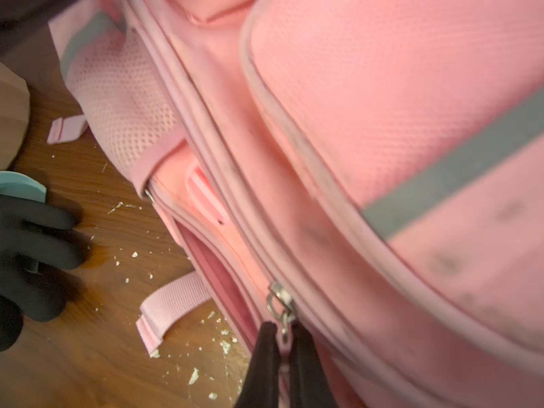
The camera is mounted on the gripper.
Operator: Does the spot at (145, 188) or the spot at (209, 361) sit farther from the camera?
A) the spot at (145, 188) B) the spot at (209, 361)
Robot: B)
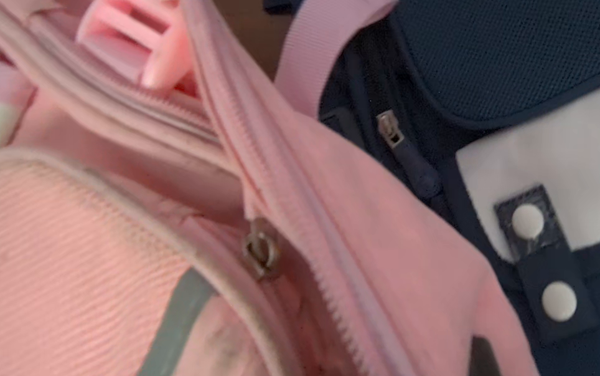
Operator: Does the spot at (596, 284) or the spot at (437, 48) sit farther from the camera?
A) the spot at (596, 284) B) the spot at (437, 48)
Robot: B)
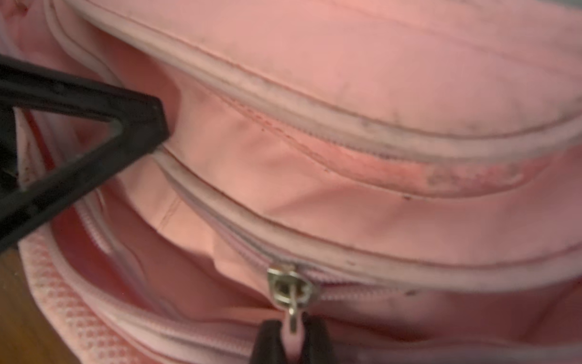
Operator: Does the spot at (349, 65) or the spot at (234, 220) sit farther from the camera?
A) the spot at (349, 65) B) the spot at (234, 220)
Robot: B)
